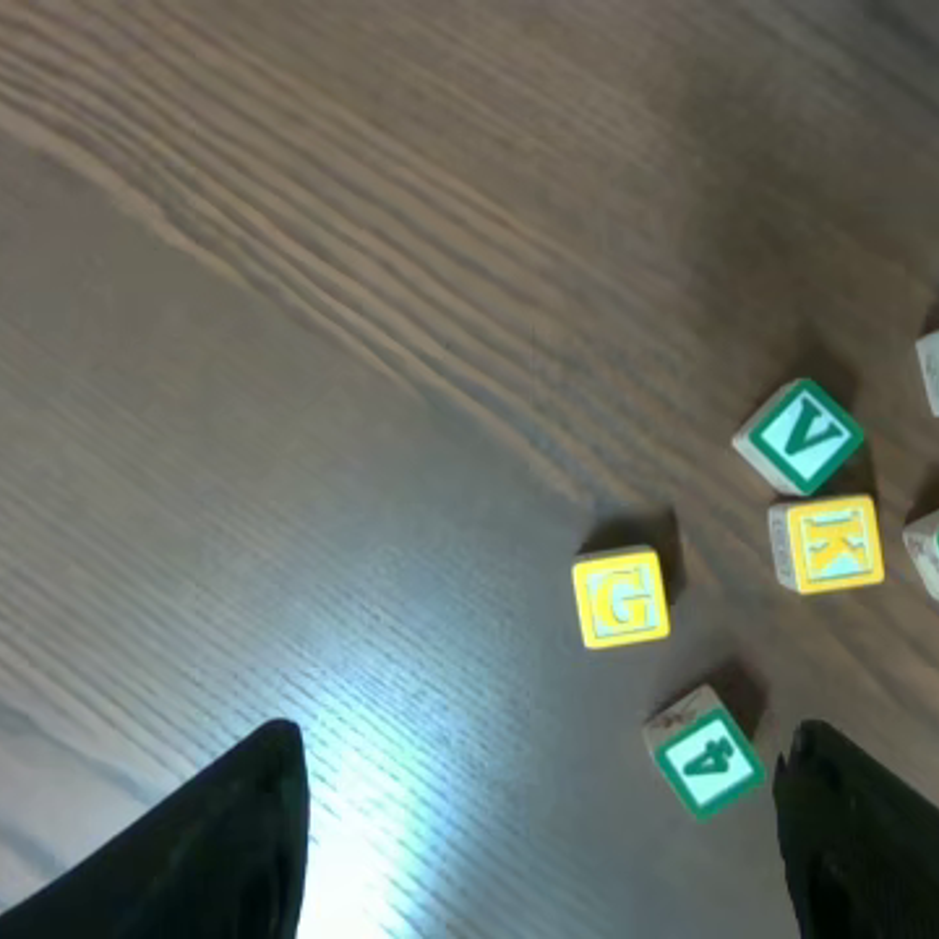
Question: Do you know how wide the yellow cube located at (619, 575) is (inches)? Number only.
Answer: 1.2

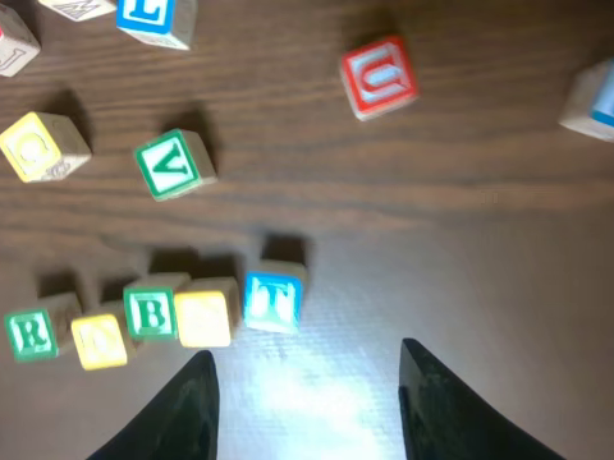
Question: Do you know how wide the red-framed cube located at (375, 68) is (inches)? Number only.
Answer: 1.3

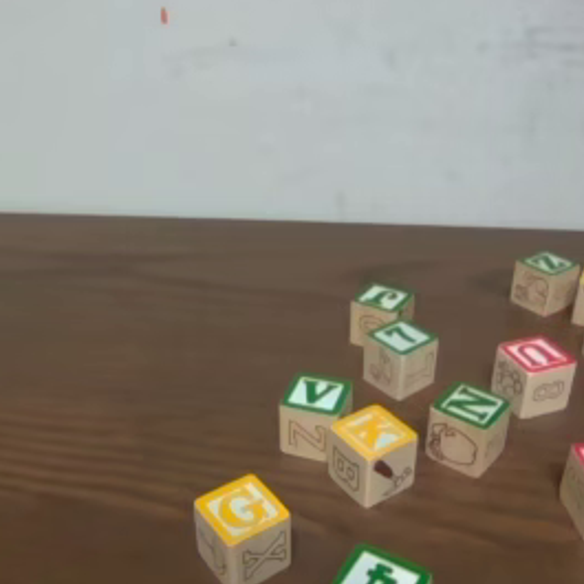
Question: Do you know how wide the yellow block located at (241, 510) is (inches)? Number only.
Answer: 1.1

